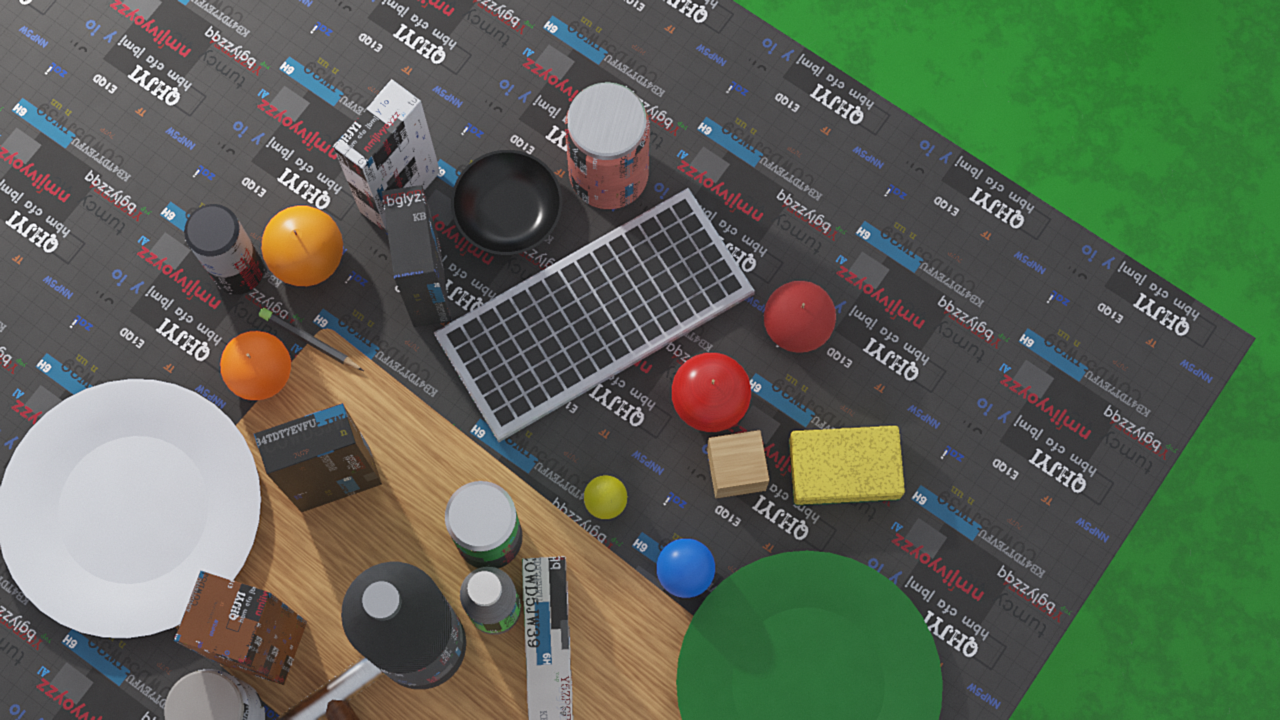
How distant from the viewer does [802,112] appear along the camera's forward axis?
2.02m

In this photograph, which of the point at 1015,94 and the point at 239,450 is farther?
the point at 1015,94

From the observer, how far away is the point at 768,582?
1882 mm

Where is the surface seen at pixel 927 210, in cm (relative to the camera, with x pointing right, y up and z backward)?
(29.8, 15.5, -199.5)

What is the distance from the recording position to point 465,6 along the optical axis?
2053mm

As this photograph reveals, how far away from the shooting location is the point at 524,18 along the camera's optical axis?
2.05 metres

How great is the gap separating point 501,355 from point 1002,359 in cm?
50.7

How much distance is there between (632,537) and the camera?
1.91 meters

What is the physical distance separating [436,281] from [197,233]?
9.27 inches

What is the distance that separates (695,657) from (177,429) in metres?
0.56

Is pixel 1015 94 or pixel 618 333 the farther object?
pixel 1015 94

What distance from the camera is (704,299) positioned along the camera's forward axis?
1951 mm

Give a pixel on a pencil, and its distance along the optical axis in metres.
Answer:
[307, 338], 1.947 metres

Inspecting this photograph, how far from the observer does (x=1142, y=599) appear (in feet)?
8.88

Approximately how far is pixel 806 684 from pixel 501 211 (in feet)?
1.87

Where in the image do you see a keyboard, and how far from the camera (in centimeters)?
(593, 314), 194.7 centimeters

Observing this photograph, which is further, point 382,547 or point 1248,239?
point 1248,239

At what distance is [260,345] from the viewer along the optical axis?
1.89 m

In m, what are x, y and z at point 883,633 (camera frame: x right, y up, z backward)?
(0.237, -0.266, -1.873)
